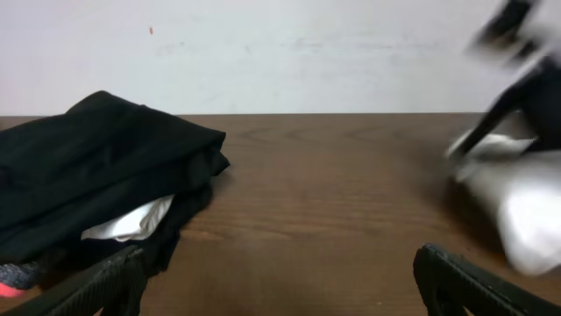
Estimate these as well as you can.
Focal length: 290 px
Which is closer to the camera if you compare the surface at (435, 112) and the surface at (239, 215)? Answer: The surface at (239, 215) is closest.
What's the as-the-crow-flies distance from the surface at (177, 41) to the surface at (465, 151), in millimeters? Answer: Roughly 514mm.
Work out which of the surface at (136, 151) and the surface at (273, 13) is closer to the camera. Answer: The surface at (136, 151), by the look of it.
